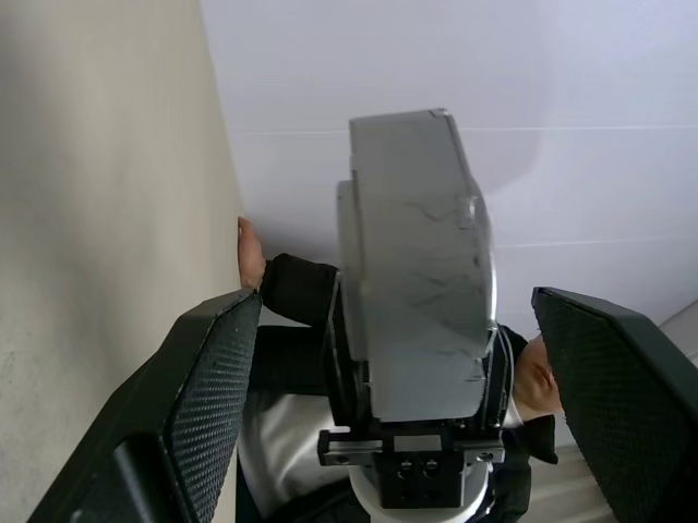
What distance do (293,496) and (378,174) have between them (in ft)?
2.901

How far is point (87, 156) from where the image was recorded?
0.198m

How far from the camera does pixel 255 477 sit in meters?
0.838

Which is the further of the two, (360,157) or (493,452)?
(493,452)

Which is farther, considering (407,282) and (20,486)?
(20,486)

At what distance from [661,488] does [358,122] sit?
97 mm

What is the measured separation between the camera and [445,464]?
0.159 meters

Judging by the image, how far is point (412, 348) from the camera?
96 mm

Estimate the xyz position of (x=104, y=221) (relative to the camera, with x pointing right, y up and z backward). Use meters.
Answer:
(-0.119, 0.019, -0.208)

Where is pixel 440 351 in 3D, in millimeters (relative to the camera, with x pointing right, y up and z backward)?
(20, -20, -97)

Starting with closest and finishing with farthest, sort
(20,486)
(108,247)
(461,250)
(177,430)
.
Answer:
(177,430) → (461,250) → (20,486) → (108,247)

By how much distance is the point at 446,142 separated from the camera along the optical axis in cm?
10.6

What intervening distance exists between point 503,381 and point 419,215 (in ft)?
0.321

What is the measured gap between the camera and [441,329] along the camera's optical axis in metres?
0.094

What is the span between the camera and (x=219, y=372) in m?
0.076

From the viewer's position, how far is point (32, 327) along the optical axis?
0.481 ft

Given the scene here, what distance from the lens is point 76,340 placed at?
174 millimetres

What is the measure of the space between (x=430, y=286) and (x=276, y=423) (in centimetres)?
83.2

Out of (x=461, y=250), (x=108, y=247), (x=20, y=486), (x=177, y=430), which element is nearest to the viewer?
(x=177, y=430)

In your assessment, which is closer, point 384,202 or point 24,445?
point 384,202

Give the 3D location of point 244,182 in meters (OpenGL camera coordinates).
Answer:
(-0.179, 0.135, -0.734)

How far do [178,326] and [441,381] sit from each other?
62 millimetres
